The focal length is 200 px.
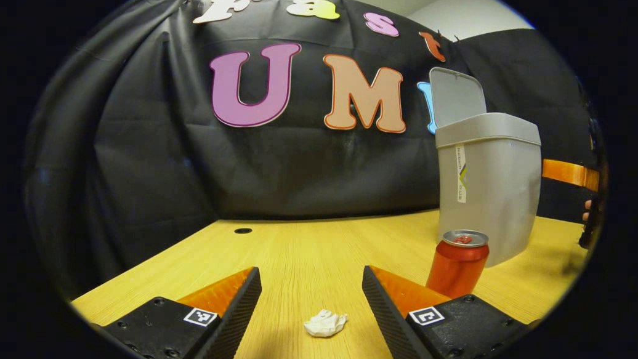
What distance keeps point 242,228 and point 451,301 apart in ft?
1.887

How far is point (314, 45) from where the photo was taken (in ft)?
1.709

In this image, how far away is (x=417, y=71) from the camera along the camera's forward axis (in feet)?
2.084

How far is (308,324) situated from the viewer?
153mm

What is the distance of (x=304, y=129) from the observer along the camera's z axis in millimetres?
560

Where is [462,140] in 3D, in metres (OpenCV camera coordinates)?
(0.246, -0.077, 0.267)

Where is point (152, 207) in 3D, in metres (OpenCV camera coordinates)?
(-0.502, 0.093, 0.433)

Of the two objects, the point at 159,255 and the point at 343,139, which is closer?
the point at 159,255

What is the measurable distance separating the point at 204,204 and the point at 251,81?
47.6 centimetres

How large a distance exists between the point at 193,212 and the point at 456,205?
28.74 inches

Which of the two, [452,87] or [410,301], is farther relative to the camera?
[452,87]

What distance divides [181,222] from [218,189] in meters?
0.187

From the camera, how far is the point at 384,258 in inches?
12.78

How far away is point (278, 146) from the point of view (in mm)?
560

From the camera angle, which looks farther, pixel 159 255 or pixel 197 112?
pixel 197 112

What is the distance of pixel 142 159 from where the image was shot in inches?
15.81

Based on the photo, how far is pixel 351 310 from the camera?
0.184 meters
